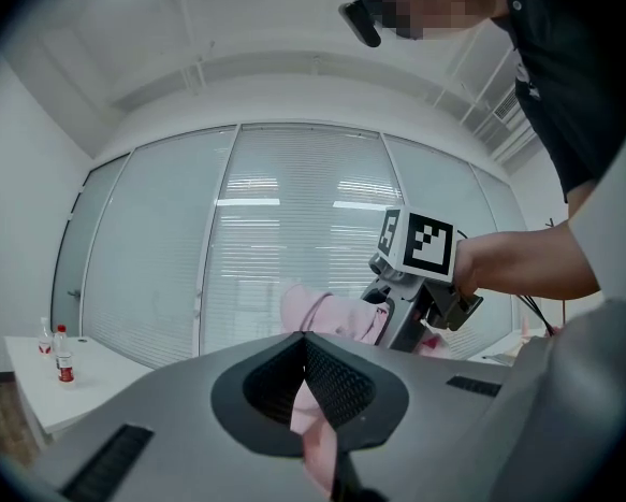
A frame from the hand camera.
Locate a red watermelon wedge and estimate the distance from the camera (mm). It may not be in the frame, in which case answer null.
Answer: null
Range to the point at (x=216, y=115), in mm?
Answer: I'd estimate 1014 millimetres.
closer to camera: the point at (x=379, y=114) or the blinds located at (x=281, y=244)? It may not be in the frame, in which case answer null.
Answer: The blinds located at (x=281, y=244) is closest.
